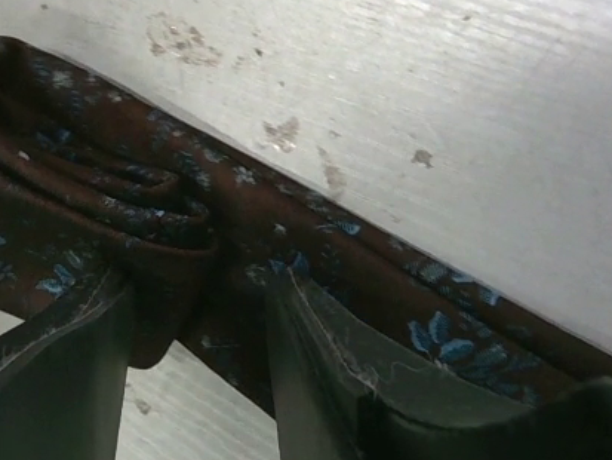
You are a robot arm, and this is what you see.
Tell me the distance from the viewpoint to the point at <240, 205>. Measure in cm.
It's about 15.2 centimetres away.
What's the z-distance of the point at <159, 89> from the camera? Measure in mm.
162 millimetres from the camera.
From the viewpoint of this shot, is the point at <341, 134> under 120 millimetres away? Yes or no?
No
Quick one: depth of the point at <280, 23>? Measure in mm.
Depth: 149 millimetres.
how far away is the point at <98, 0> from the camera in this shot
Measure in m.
About 0.163 metres from the camera.
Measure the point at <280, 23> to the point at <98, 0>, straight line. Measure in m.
I get 0.052 metres.
